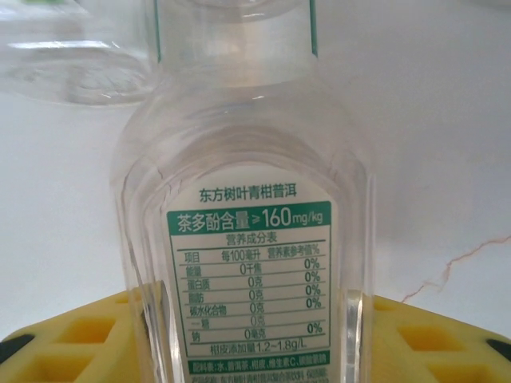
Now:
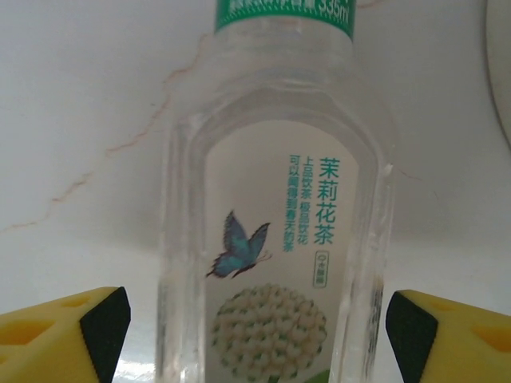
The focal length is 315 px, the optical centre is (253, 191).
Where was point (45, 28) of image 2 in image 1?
out of view
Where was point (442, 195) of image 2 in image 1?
out of view
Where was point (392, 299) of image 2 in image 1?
on the gripper
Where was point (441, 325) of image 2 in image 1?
on the gripper
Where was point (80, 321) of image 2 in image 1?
on the gripper
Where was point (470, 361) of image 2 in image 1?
on the gripper
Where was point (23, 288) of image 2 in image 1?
out of view
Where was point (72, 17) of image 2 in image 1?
out of view
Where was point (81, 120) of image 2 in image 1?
out of view
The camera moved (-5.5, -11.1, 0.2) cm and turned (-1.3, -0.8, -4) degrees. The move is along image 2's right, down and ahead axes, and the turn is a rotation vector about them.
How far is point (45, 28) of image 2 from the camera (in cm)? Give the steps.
Match in image 1: out of view, so can't triangulate
Estimated depth ≈ 11.6 cm
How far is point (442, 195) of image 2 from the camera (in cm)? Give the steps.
Match in image 1: out of view, so can't triangulate
Estimated depth ≈ 12.6 cm
